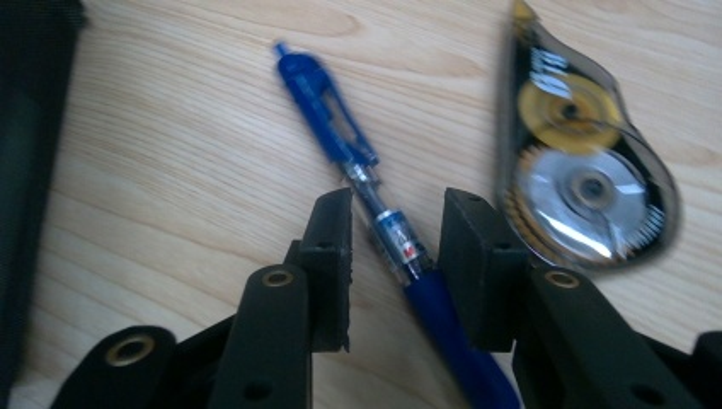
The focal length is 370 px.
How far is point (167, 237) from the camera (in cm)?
11.3
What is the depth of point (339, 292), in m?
0.075
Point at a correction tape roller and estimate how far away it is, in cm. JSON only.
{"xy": [583, 161], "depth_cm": 10.8}
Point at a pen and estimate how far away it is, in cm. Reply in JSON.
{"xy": [375, 205], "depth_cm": 11.4}
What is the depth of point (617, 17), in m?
0.147
